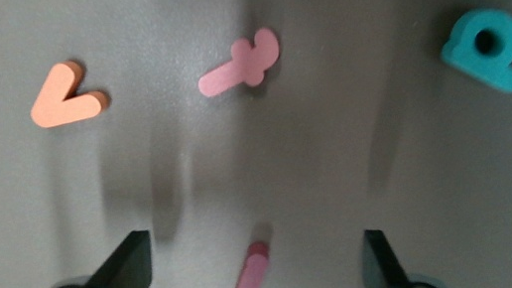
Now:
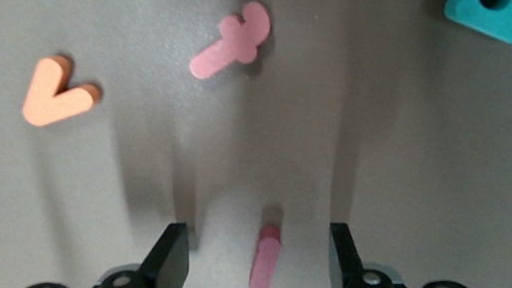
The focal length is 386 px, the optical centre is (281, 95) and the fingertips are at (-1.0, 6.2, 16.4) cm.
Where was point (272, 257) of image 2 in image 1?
[258, 274]
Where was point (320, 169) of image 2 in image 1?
[313, 192]
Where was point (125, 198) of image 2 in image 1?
[115, 205]
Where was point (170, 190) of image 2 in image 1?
[165, 200]
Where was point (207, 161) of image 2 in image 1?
[205, 175]
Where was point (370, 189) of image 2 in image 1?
[360, 215]
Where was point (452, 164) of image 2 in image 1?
[441, 197]
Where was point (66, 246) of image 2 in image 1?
[56, 247]
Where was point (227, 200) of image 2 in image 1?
[220, 214]
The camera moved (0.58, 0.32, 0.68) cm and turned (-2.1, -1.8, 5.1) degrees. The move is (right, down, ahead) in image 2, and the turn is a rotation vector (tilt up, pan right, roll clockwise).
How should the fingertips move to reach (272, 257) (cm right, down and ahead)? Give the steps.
Same point in image 1: (258, 274)
Lens distortion: small
Corrected for the turn = (258, 274) rotated by (2.1, 1.8, -5.1) degrees = (286, 258)
Disparity in x = 286 - 272 = 14 px
Pixels from centre = 286 - 281 = 5 px
Depth = (focal length * move right - pixels from centre * move ahead) / disparity = (386 * 0.58 - 5 * 0.68) / 14 = (223.88 - 3.4) / 14 = 220.48 / 14 = 15.7 cm
Right of the camera = (x - centre x) * depth / focal length = (272 - 281) * 15.7 / 386 = -0.4 cm
Down from the camera = (y - centre y) * depth / focal length = (257 - 95) * 15.7 / 386 = 6.6 cm
Offset = (right, down, depth) - fingertips = (-0.4, 6.6, 15.7) - (-1.0, 6.2, 16.4) = (0.6, 0.4, -0.7) cm
If I closed now, would that point be between the fingertips? yes
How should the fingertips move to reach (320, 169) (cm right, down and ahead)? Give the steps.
Same point in image 1: (313, 192)
Lens distortion: small
Corrected for the turn = (313, 192) rotated by (2.1, 1.8, -5.1) degrees = (333, 174)
Disparity in x = 333 - 320 = 13 px
Pixels from centre = 333 - 281 = 52 px
Depth = (focal length * move right - pixels from centre * move ahead) / disparity = (386 * 0.58 - 52 * 0.68) / 13 = (223.88 - 35.36) / 13 = 188.52 / 13 = 14.5 cm
Right of the camera = (x - centre x) * depth / focal length = (320 - 281) * 14.5 / 386 = 1.5 cm
Down from the camera = (y - centre y) * depth / focal length = (169 - 95) * 14.5 / 386 = 2.8 cm
Offset = (right, down, depth) - fingertips = (1.5, 2.8, 14.5) - (-1.0, 6.2, 16.4) = (2.5, -3.4, -1.9) cm
If I closed now, would that point be between the fingertips? no
